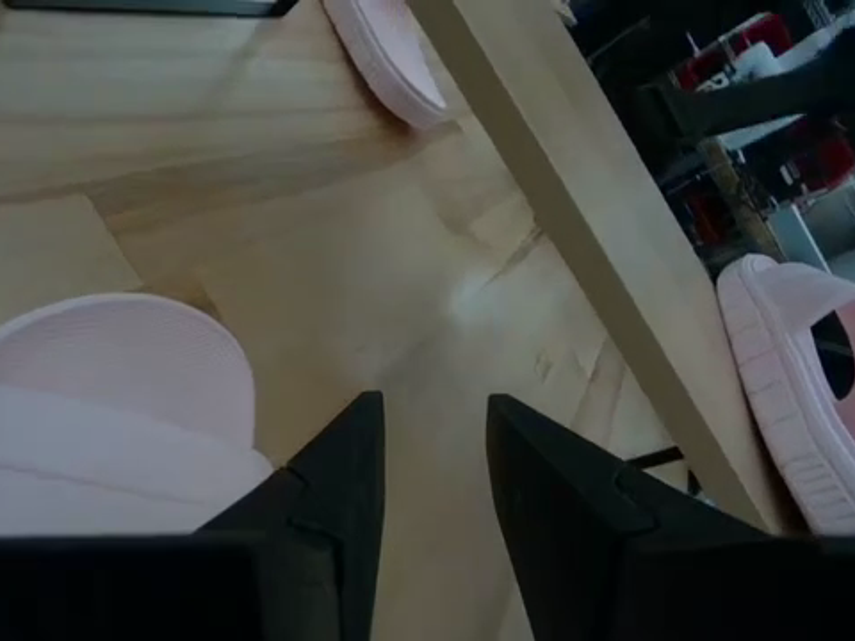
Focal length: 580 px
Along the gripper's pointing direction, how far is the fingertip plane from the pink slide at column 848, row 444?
8.7 cm
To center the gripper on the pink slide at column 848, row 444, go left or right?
Right
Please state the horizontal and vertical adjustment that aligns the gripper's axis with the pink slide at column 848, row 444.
16.1 cm right, 5.7 cm down
